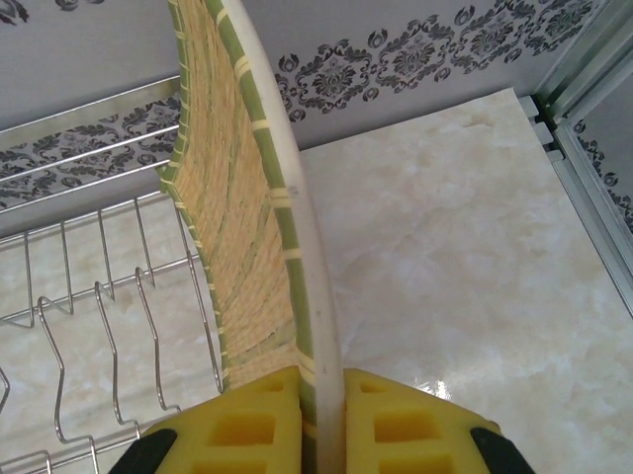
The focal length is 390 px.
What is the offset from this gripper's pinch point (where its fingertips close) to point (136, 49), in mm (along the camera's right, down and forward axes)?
(-97, -138, 112)

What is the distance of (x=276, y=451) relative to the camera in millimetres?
58

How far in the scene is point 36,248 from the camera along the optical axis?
32.2 cm

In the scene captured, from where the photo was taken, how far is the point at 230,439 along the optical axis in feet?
0.232

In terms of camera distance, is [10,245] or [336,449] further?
[10,245]

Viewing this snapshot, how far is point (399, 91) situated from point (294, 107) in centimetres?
8.7

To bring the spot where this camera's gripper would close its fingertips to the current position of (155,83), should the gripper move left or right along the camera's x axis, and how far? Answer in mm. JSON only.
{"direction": "left", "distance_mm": 96}

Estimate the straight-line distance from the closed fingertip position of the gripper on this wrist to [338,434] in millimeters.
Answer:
21

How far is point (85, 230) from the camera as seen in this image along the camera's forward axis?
1.064 feet

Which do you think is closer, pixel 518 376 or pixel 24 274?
pixel 518 376

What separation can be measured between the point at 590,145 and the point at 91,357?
1.505ft

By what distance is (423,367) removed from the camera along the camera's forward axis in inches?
11.25

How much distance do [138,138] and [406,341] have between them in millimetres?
241

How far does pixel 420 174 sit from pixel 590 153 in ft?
0.529

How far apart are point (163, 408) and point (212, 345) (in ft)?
0.184

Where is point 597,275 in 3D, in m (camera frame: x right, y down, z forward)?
(0.219, 0.026, 0.299)

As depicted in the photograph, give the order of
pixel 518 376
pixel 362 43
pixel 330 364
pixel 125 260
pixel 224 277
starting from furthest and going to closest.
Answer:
pixel 125 260, pixel 518 376, pixel 362 43, pixel 224 277, pixel 330 364

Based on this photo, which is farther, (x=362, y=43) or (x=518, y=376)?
(x=518, y=376)

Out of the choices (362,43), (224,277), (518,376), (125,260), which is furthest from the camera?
(125,260)

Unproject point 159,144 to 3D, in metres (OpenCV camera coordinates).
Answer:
(-0.114, -0.070, 0.281)

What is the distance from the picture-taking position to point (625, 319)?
11.41 inches

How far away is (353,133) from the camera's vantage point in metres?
0.344

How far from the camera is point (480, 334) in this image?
0.291 m

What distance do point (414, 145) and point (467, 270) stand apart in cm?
11.4

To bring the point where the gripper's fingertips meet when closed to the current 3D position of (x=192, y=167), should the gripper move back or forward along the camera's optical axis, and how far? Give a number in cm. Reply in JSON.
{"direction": "forward", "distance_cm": 14.1}

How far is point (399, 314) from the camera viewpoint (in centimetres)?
29.7

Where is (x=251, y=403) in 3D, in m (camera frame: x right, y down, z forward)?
(-0.012, 0.031, 0.073)
